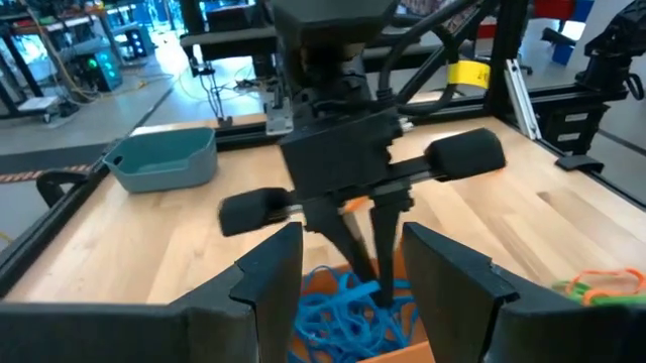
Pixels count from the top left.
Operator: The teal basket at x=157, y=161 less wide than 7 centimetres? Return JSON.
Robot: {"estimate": false}
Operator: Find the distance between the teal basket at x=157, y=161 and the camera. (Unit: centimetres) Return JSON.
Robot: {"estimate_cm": 56.2}
